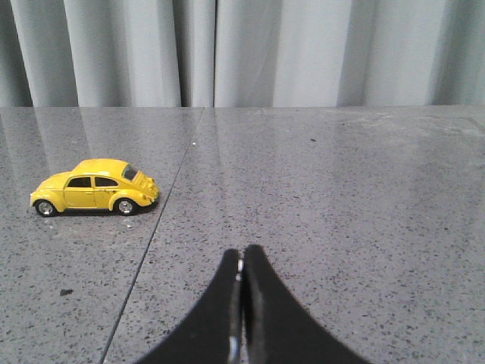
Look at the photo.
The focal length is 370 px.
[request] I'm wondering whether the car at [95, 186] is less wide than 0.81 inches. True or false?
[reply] false
